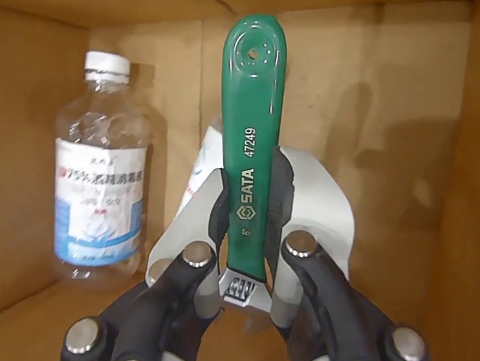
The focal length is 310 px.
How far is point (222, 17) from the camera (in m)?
0.216
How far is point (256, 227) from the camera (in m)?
0.134
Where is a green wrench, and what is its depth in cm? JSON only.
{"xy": [253, 91], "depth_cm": 10.8}
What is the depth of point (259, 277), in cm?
14.3
